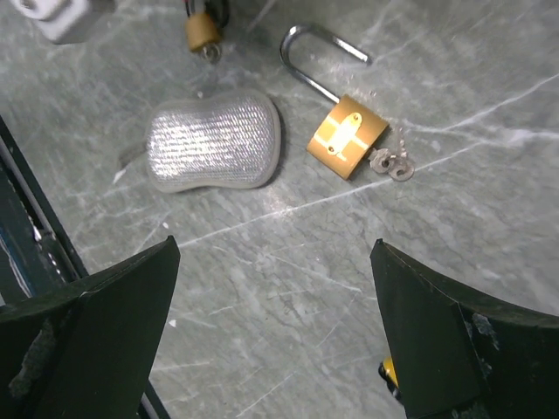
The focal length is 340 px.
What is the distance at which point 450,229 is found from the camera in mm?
267

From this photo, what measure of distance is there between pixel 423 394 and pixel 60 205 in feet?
1.554

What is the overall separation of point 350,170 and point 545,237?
14.8 centimetres

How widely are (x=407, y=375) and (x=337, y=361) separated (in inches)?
8.48

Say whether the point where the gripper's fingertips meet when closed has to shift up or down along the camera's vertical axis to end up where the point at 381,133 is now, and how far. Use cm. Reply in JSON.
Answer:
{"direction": "up", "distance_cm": 7.7}

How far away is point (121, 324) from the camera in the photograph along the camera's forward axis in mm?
100

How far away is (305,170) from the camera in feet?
1.019

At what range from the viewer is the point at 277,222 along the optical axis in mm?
322

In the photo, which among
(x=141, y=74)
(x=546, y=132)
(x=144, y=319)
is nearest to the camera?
(x=144, y=319)

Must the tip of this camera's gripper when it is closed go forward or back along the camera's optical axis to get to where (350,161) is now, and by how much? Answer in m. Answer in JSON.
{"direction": "forward", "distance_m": 0.129}

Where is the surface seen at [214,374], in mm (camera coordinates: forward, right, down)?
(354, -74, 173)

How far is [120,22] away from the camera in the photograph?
0.387m

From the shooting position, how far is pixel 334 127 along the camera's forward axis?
0.282 meters

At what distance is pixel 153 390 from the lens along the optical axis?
0.389 metres

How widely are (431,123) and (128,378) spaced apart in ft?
0.857

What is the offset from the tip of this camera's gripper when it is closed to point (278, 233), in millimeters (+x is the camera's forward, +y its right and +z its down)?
(173, -2, 6)

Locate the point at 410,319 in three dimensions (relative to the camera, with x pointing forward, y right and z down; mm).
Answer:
(104, 38, 34)

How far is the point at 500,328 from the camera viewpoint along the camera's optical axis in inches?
2.40

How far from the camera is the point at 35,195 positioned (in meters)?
0.456

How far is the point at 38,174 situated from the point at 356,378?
45.9 centimetres

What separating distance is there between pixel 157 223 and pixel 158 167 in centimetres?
6.4

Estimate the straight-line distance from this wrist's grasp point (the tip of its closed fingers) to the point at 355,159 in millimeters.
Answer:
153

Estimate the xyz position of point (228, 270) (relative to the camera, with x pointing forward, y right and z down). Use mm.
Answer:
(344, -57, 62)

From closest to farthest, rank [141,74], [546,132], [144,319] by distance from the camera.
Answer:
[144,319]
[546,132]
[141,74]

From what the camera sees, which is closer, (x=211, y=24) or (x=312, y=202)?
(x=312, y=202)

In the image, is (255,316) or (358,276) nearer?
(358,276)

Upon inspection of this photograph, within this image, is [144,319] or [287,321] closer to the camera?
[144,319]
